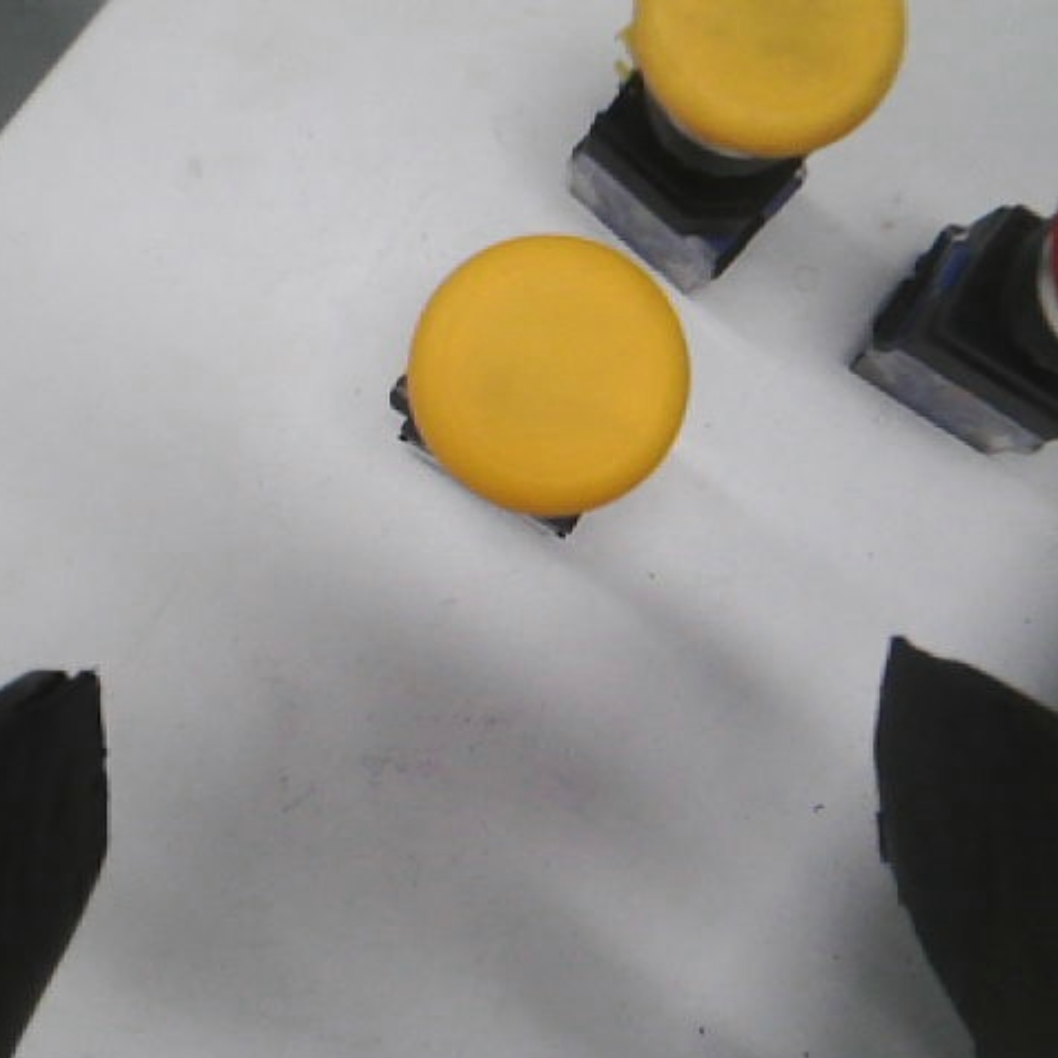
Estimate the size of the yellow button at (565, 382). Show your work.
True span ≈ 3.8 cm
Edge pixels: (423, 311), (674, 437)
Apparent span = √((674 - 423)² + (437 - 311)²) = 281 px
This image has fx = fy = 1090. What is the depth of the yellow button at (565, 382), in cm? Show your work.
Distance from the camera = focal length × true span / apparent span = 1090 × 3.8 / 281 = 14.7 cm
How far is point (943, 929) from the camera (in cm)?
9.1
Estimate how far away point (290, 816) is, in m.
0.212
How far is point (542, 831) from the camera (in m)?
0.213
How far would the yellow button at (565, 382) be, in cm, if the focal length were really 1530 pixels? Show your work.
Distance from the camera = focal length × true span / apparent span = 1530 × 3.8 / 281 = 20.7 cm
